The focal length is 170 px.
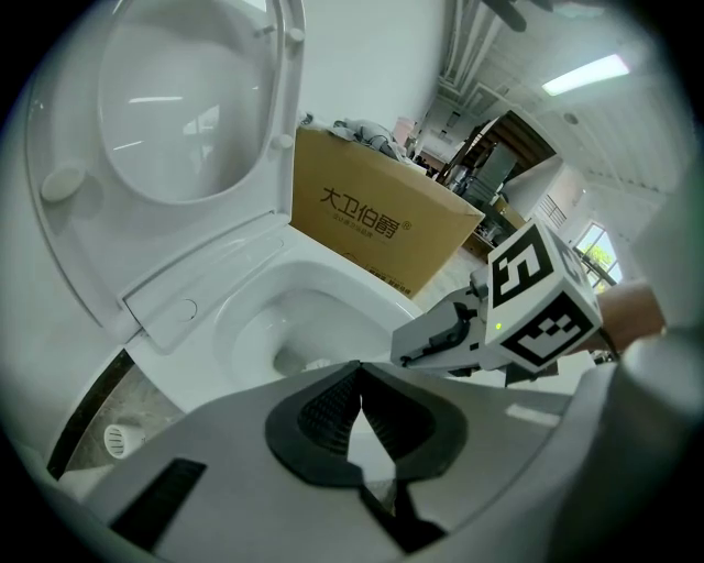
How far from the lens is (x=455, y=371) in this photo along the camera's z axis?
5.44 inches

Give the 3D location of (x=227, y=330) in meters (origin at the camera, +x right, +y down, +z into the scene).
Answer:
(-0.195, 0.079, 0.216)

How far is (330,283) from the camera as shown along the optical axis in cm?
35.9

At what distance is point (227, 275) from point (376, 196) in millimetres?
555

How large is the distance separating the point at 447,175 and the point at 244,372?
200.43 inches

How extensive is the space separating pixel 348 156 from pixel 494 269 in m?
0.625

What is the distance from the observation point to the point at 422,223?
0.583 meters

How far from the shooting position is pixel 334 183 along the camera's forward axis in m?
0.607

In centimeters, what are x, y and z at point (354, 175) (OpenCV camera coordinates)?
(0.6, -39.3, 56.6)

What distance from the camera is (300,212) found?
0.738 m

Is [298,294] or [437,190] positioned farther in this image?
[437,190]

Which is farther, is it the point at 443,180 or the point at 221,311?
the point at 443,180

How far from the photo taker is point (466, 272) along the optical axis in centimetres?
196.1

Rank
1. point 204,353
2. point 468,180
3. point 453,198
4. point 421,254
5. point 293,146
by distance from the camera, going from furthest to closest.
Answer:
point 468,180 > point 421,254 > point 453,198 > point 293,146 > point 204,353

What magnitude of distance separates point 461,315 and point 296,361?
1.447 ft

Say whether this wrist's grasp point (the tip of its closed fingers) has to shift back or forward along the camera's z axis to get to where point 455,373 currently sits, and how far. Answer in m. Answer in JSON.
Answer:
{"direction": "forward", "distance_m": 0.029}

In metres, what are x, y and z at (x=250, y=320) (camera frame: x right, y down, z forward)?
(-0.215, 0.086, 0.311)

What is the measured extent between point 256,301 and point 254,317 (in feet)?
0.216

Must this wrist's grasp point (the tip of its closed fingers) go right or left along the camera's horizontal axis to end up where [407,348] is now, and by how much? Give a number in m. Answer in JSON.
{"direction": "right", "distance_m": 0.058}

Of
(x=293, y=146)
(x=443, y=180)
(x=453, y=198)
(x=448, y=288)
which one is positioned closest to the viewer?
(x=293, y=146)

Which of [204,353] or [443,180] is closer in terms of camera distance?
[204,353]

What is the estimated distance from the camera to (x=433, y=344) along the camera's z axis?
0.541 ft

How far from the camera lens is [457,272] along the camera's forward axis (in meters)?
1.819

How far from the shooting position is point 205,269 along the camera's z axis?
193 millimetres

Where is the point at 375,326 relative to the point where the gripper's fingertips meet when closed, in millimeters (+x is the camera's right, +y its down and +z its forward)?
(43, 53, 261)

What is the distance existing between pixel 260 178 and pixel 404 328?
1.123 feet

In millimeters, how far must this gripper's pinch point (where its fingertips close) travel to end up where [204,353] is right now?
193
